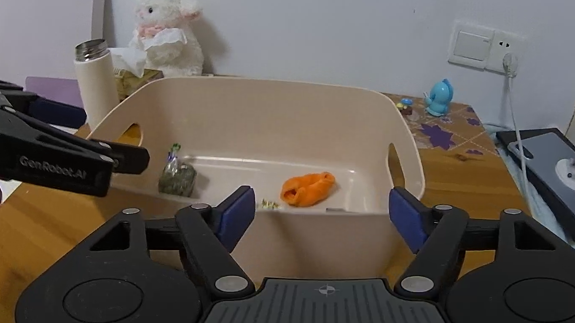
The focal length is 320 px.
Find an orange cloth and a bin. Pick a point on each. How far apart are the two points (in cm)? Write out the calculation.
Orange cloth: at (307, 188), depth ≈ 34.8 cm
Bin: at (261, 98), depth ≈ 37.6 cm
Gap across the image ≈ 11.9 cm
Depth gap = 37.6 − 34.8 = 2.8 cm
Straight-line distance = √(gap across the image² + depth gap²) = √(11.9² + 2.8²) = 12.2 cm
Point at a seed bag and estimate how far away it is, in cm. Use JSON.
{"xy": [177, 180], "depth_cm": 32.8}
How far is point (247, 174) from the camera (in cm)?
38.9
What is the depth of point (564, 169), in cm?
50.6
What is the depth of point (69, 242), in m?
0.248
